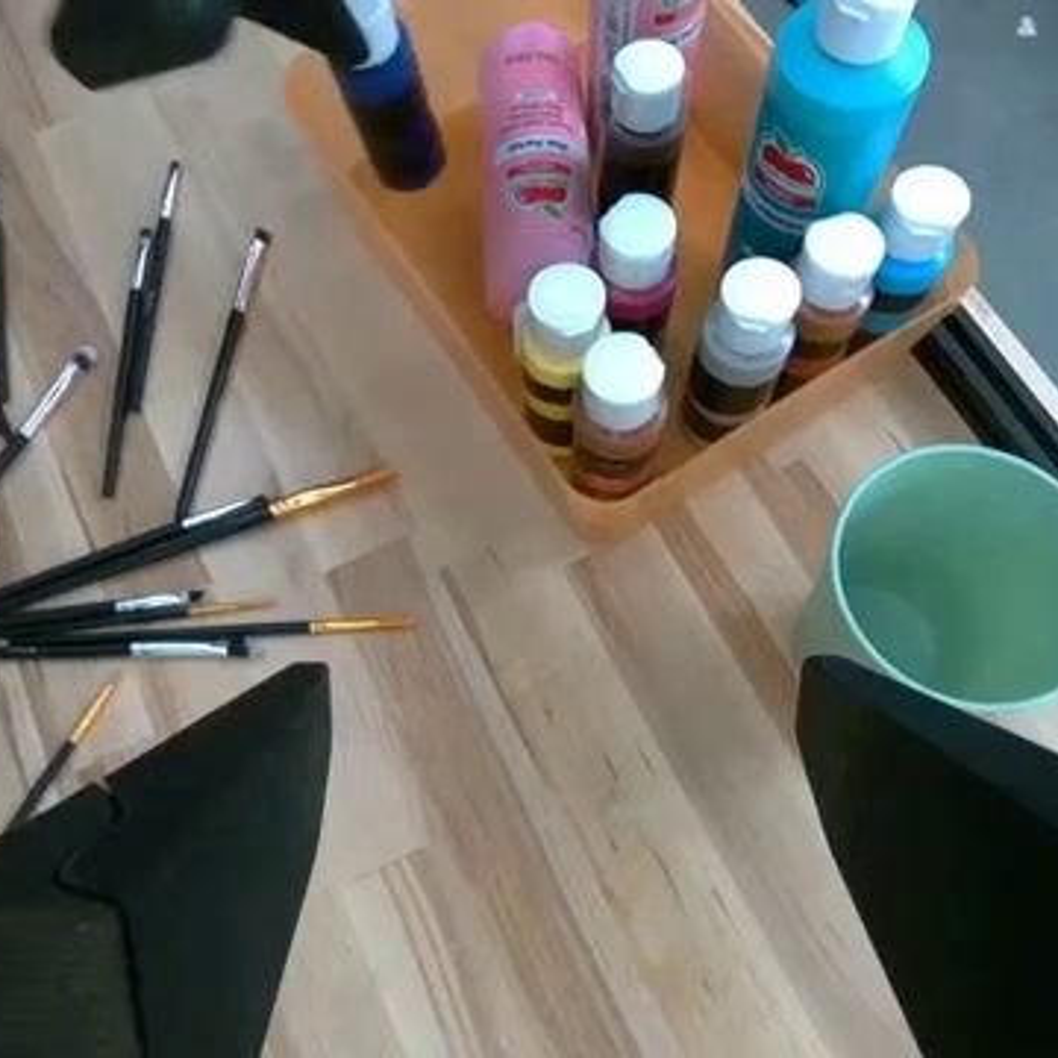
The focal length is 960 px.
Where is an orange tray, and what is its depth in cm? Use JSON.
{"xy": [730, 74], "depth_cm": 43.2}
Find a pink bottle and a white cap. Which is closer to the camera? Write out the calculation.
Pink bottle: pixel (536, 142), depth ≈ 41.1 cm
White cap: pixel (639, 221), depth ≈ 33.4 cm
Depths: 33.4 < 41.1
Answer: white cap
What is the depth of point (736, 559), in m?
0.395
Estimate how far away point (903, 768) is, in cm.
8.4
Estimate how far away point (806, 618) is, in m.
0.348
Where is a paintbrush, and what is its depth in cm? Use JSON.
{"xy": [77, 365], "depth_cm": 44.3}
